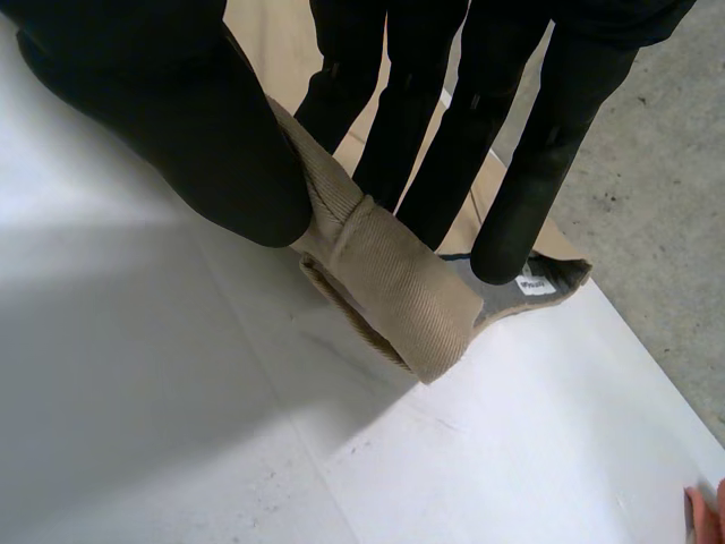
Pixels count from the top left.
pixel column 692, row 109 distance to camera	19.1 in
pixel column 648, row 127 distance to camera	20.0 in
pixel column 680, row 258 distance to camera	20.0 in
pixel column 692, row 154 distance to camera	19.3 in
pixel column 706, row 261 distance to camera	19.4 in
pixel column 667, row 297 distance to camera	20.5 in
